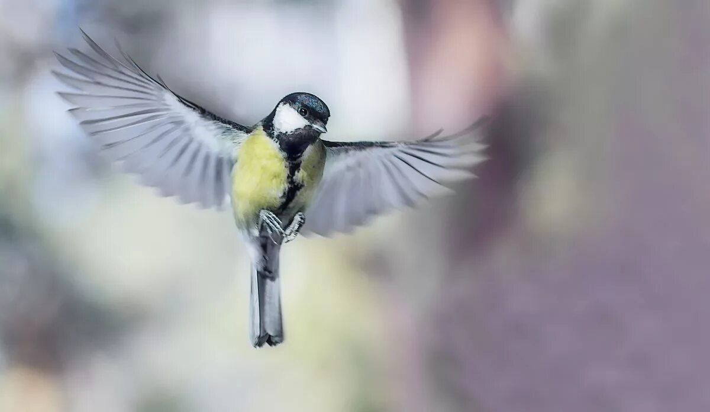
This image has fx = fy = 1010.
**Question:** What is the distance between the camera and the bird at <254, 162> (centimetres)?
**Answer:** 50.5cm

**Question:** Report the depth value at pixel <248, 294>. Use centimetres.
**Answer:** 52.5cm

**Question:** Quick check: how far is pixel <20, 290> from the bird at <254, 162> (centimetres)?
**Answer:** 14.2cm

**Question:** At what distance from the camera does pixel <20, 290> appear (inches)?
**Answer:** 20.6in

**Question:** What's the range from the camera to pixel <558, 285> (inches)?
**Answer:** 20.7in

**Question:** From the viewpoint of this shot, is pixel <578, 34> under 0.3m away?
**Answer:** no

